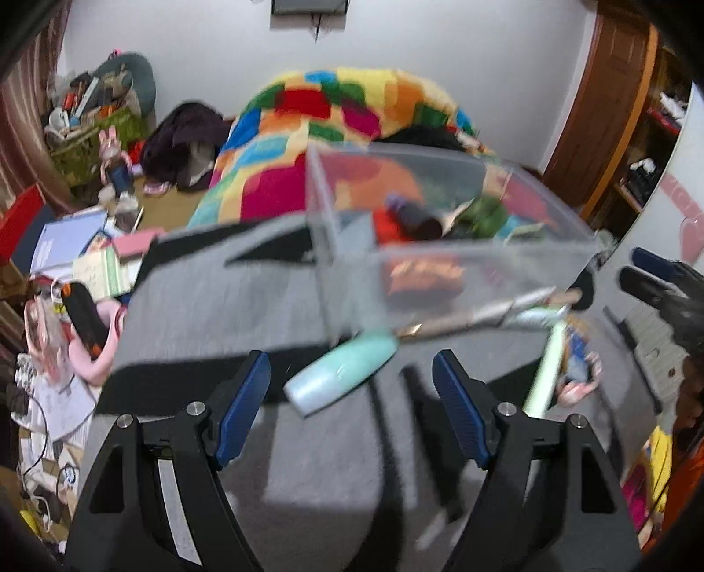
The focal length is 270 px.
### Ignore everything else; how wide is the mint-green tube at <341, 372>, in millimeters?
Maybe 26 millimeters.

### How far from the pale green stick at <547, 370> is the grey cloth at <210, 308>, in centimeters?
About 24.6 centimeters.

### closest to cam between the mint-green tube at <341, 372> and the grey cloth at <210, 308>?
Pretty sure it's the mint-green tube.

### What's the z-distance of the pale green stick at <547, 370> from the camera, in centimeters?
I'd say 15.0 centimeters.

